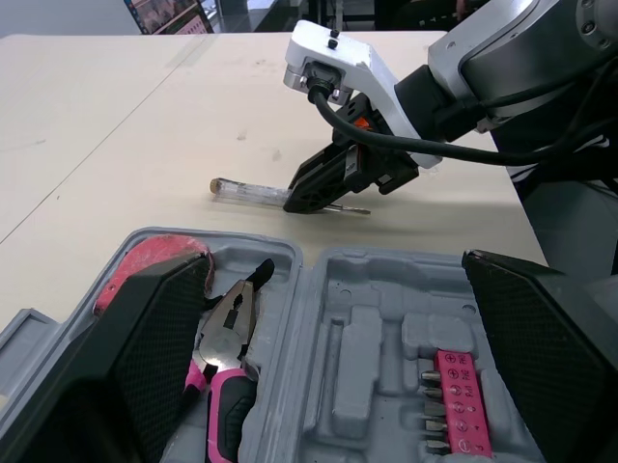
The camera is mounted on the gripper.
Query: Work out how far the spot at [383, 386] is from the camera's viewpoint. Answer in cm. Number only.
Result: 18
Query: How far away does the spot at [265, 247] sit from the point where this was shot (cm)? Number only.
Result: 25
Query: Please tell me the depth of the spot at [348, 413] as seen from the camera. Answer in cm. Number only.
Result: 17
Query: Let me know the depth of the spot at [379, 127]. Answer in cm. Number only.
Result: 24
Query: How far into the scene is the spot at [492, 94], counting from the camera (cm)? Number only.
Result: 21
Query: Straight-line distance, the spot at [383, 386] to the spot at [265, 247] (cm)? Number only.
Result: 11
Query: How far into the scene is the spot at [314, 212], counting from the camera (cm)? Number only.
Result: 29
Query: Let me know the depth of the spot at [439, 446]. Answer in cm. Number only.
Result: 16
